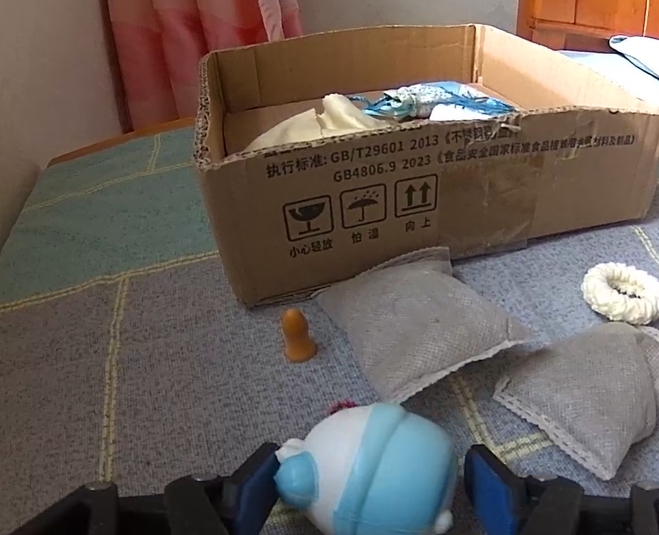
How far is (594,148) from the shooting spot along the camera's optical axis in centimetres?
21.7

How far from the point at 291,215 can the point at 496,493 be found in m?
0.137

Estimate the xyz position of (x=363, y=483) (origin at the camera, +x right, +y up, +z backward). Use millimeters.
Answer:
(8, -53, -111)

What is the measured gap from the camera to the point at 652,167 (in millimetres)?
233

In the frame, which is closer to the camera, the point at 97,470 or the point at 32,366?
the point at 97,470

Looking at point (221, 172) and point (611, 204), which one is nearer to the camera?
point (221, 172)

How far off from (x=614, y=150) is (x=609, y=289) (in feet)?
0.261

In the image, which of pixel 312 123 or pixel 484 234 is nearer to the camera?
pixel 484 234

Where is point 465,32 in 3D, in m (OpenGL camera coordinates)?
(0.121, 0.226, -0.408)

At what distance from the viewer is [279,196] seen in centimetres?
19.3

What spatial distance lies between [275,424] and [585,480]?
12.0cm

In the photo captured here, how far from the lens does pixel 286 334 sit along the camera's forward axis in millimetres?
196

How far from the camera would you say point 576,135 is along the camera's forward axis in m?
0.210

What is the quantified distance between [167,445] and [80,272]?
0.146 metres

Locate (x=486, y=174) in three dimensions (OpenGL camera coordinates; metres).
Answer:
(0.071, 0.044, -0.213)

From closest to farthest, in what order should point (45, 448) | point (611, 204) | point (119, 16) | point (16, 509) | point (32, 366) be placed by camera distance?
point (16, 509)
point (45, 448)
point (32, 366)
point (611, 204)
point (119, 16)

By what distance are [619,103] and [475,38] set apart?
0.197 m

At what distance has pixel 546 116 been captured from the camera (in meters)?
0.199

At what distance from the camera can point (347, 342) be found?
0.688ft

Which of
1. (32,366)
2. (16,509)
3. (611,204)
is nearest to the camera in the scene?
(16,509)

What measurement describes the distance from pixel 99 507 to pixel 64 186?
36.3cm

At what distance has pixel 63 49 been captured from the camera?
0.496 metres

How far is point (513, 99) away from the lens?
387 mm
